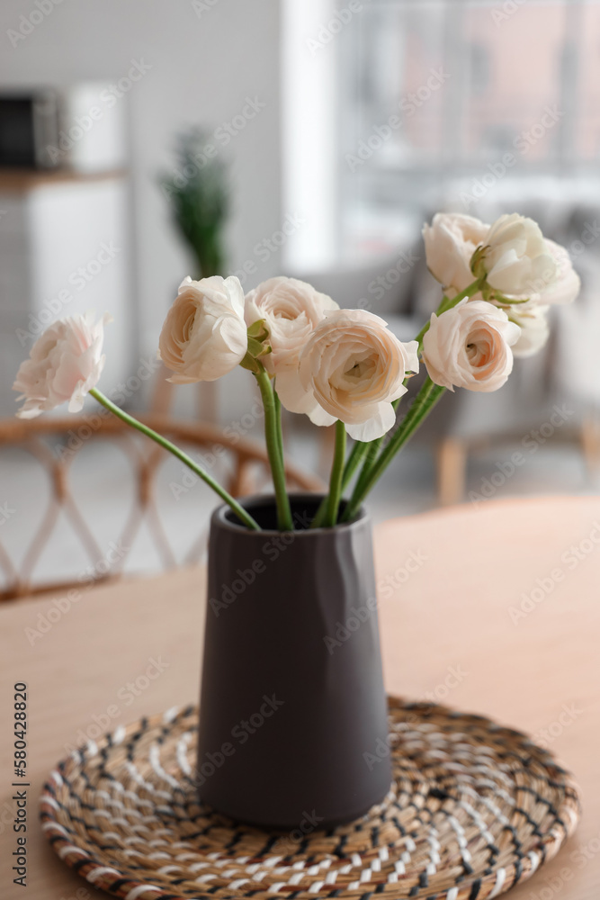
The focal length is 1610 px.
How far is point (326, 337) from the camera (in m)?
0.96
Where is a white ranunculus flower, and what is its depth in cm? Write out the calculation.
Pixel: (286, 325)
Edge pixels: (284, 404), (288, 278)
Span in pixels = sqrt((288 - 284)^2 + (404 - 278)^2) = 126 px
Actual span ≈ 7.9 cm
Distance = focal length * actual span / span in pixels = 1610 * 7.9 / 126 = 100.9 cm
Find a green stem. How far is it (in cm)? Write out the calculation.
Pixel: (180, 456)
Edge pixels: (92, 388), (259, 526)
Span in pixels = sqrt((259 - 92)^2 + (526 - 388)^2) = 217 px
Actual span ≈ 14.1 cm
Distance = focal length * actual span / span in pixels = 1610 * 14.1 / 217 = 104.6 cm
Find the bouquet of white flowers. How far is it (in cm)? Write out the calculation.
Pixel: (337, 348)
Edge pixels: (22, 411), (576, 294)
Span in pixels = sqrt((576 - 22)^2 + (411 - 294)^2) = 566 px
Actual span ≈ 35.2 cm
Distance = focal length * actual span / span in pixels = 1610 * 35.2 / 566 = 100.1 cm
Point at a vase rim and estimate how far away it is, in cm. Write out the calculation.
Pixel: (268, 500)
Edge pixels: (212, 515), (369, 518)
Span in pixels = sqrt((369 - 212)^2 + (518 - 515)^2) = 157 px
Actual span ≈ 10.9 cm
Distance = focal length * actual span / span in pixels = 1610 * 10.9 / 157 = 111.8 cm
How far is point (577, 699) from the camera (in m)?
1.33
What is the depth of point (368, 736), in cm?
112.4
